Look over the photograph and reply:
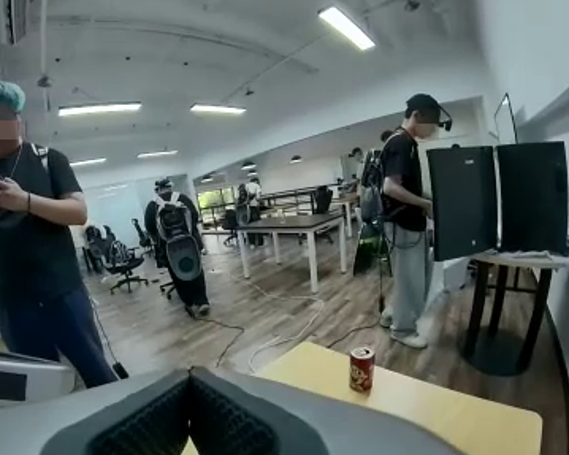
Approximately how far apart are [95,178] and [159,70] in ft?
10.09

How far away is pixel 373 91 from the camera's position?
415.0cm

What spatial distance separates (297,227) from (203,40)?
9.073 feet

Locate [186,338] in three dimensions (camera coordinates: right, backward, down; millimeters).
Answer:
(-827, -1883, 1009)

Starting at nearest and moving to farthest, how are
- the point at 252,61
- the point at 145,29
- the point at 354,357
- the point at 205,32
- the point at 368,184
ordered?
the point at 354,357
the point at 368,184
the point at 145,29
the point at 205,32
the point at 252,61

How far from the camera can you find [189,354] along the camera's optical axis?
1663 millimetres

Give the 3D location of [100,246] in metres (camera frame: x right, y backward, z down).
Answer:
(-2.893, -3.049, 0.274)

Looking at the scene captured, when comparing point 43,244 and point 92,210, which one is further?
point 92,210

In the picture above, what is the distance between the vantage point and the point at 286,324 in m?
2.09

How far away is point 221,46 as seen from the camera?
3.33m

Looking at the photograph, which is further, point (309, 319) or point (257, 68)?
point (257, 68)

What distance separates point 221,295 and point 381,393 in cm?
259.8

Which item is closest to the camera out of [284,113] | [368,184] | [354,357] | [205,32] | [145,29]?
[354,357]

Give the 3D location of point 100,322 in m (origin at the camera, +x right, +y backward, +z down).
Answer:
(-2.102, -2.118, 1.153)

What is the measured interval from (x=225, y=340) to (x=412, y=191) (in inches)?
68.35

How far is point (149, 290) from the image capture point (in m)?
3.11

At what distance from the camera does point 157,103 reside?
4.46m

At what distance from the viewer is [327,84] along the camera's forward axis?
459.7 cm

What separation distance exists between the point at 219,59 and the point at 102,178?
3808 millimetres

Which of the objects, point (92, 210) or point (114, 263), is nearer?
point (114, 263)

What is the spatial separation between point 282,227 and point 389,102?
3104mm

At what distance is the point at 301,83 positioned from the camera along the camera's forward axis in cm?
484.9

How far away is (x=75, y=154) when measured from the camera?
4.25 meters
